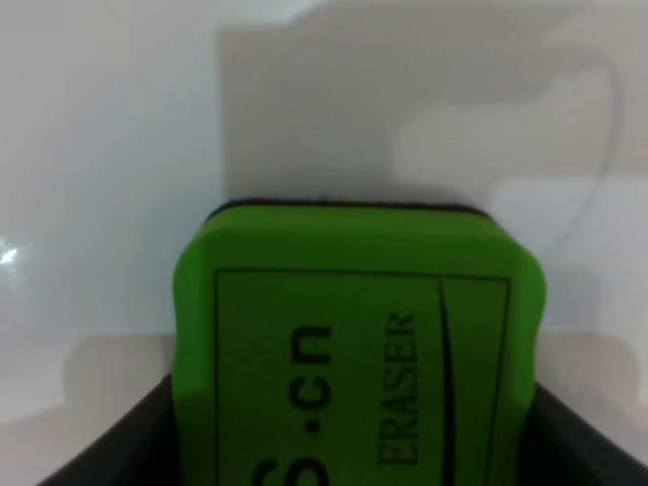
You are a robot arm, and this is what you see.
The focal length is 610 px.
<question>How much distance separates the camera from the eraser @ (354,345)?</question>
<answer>About 92 mm</answer>
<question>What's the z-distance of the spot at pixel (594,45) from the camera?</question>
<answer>About 98 mm</answer>
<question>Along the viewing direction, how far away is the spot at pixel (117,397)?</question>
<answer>About 119 mm</answer>
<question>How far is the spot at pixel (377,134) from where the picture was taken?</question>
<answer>About 102 mm</answer>
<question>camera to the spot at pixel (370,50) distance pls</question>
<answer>About 97 mm</answer>
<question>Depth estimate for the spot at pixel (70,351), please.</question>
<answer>About 115 mm</answer>
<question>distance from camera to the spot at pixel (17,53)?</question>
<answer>About 96 mm</answer>
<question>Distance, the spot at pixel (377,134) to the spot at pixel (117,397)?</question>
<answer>About 70 mm</answer>
